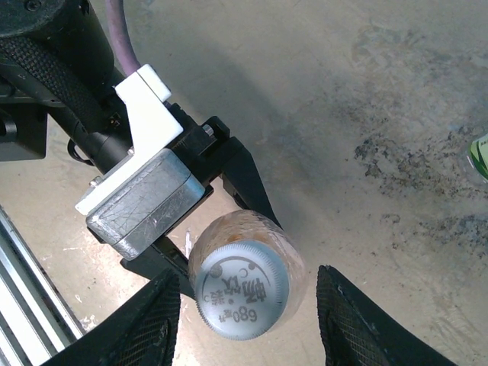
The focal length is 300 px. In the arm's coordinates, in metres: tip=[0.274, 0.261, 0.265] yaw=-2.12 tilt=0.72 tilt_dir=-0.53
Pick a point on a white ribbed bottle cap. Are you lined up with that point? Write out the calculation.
White ribbed bottle cap: at (240, 288)
Where the gripper would land if it went straight down: (248, 282)
Error right in the picture ≈ -0.003 m
Error up in the picture ≈ -0.003 m
Picture right, in the arm's axes = (cos(yaw), sin(yaw)) = (cos(-2.12), sin(-2.12)) = (-0.522, -0.853)
Picture up, in the arm's axes = (-sin(yaw), cos(yaw)) = (0.853, -0.522)
Move = error right * picture right + error up * picture up = -0.003 * (-0.522, -0.853) + (-0.003) * (0.853, -0.522) = (-0.001, 0.004) m
Goal = tip + move = (0.274, 0.261) + (-0.001, 0.004) = (0.273, 0.265) m
Length of the move = sqrt((-0.001)^2 + 0.004^2) = 0.004 m
Lined up (within 0.02 m)? 0.004 < 0.02, so yes
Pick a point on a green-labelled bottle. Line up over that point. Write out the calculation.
Green-labelled bottle: at (480, 155)
Where the gripper would land if it went straight down: (248, 282)
Error right in the picture ≈ 0.243 m
Error up in the picture ≈ 0.108 m
Picture right, in the arm's axes = (cos(yaw), sin(yaw)) = (cos(-2.12), sin(-2.12)) = (-0.522, -0.853)
Picture up, in the arm's axes = (-sin(yaw), cos(yaw)) = (0.853, -0.522)
Move = error right * picture right + error up * picture up = 0.243 * (-0.522, -0.853) + 0.108 * (0.853, -0.522) = (-0.035, -0.264) m
Goal = tip + move = (0.274, 0.261) + (-0.035, -0.264) = (0.239, -0.003) m
Length of the move = sqrt((-0.035)^2 + (-0.264)^2) = 0.266 m
Lined up to begin with (within 0.02 m)? 0.266 >= 0.02, so no
